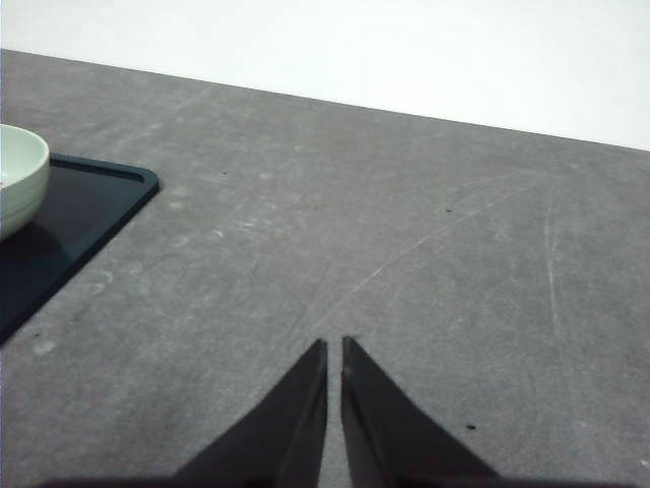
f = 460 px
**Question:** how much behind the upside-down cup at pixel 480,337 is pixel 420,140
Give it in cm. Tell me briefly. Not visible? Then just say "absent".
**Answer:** absent

**Question:** From this vantage point, how far off is pixel 358,392? Give it in cm. Tell me briefly.
**Answer:** Depth: 9 cm.

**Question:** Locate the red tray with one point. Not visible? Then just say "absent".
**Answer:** absent

**Question:** tray visible? Yes or no?
**Answer:** Yes.

